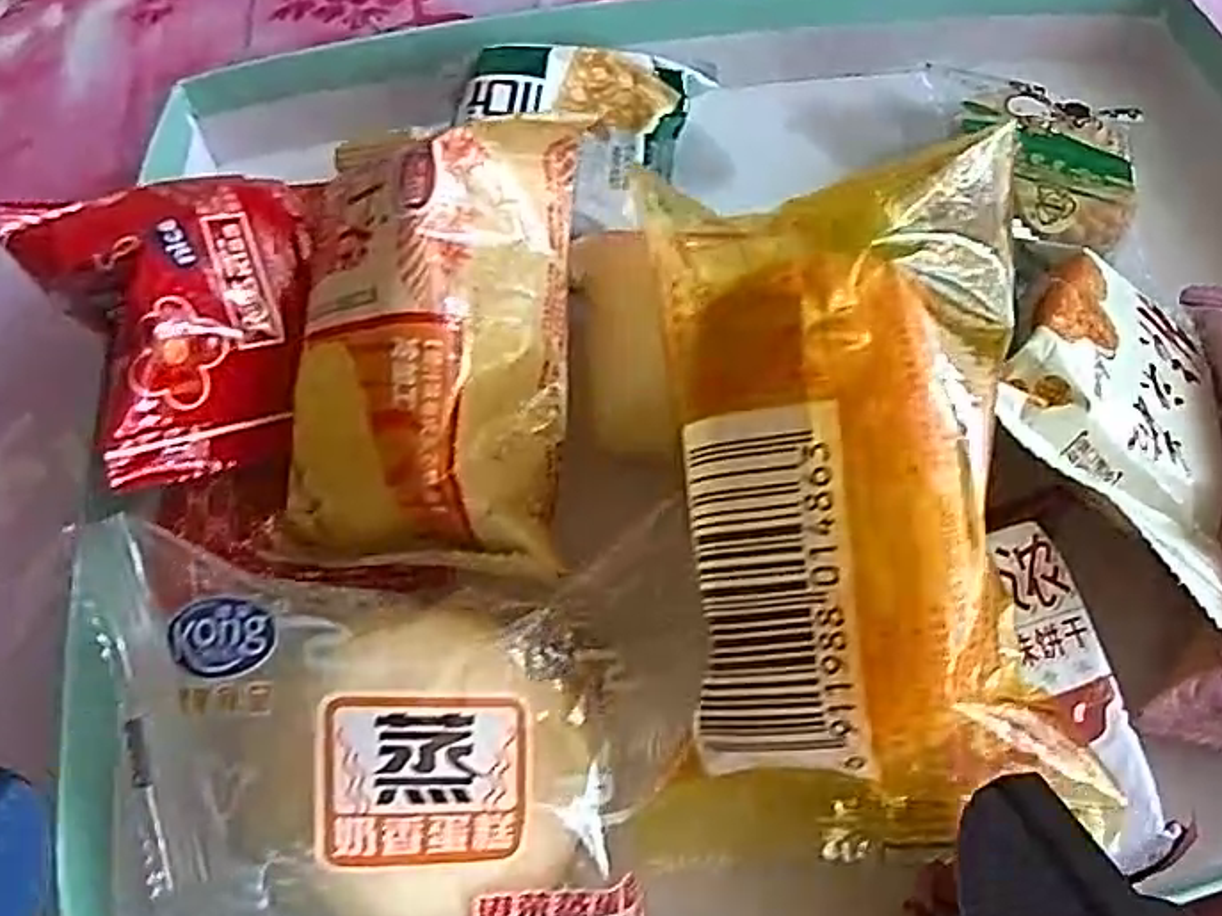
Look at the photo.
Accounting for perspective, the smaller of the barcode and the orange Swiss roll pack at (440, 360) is the barcode.
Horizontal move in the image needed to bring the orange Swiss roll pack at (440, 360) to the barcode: right.
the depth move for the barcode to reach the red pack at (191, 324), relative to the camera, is farther
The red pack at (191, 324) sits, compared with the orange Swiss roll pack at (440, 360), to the left in the photo.
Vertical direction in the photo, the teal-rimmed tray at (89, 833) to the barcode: up.
